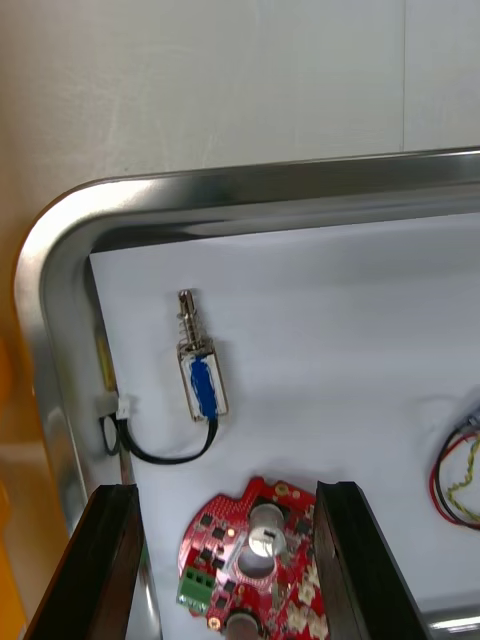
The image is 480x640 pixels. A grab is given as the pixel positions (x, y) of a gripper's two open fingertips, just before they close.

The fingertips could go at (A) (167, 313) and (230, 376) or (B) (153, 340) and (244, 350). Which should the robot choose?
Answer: B

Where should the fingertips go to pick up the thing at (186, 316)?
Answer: [[156, 382], [249, 373]]

